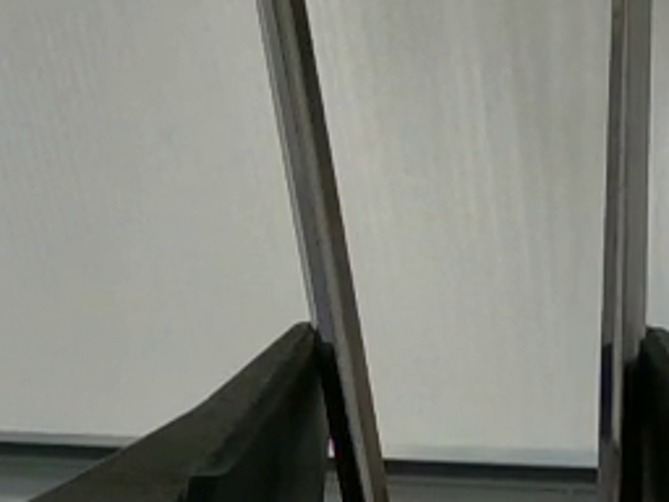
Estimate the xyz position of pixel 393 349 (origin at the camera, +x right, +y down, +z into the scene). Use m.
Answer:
(0.017, 0.027, 0.287)

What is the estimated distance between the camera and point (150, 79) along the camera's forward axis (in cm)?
27.1

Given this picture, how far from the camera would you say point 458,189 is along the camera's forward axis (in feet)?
0.85

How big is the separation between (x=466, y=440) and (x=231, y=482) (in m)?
0.21

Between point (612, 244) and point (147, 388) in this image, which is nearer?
point (612, 244)

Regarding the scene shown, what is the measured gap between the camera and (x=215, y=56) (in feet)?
0.86

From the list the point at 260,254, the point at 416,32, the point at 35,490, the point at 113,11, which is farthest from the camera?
the point at 35,490

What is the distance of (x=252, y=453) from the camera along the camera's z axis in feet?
0.33

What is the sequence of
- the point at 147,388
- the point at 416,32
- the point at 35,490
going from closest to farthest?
the point at 416,32, the point at 147,388, the point at 35,490

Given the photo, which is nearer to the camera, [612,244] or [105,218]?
[612,244]

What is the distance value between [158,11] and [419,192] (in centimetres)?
7.9

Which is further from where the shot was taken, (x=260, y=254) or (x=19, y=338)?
(x=19, y=338)

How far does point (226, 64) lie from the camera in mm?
263

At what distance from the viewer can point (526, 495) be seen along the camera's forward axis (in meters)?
0.30

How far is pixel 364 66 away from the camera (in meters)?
0.25

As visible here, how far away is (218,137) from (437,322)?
0.250 feet

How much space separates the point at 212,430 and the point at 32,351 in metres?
0.23

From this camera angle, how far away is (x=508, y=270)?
0.27m

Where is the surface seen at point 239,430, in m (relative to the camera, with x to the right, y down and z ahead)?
(-0.009, 0.018, 0.105)

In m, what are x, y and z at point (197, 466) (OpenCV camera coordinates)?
(-0.012, 0.019, 0.096)

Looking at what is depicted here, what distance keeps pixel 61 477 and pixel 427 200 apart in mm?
163

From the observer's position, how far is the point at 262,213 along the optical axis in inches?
11.02
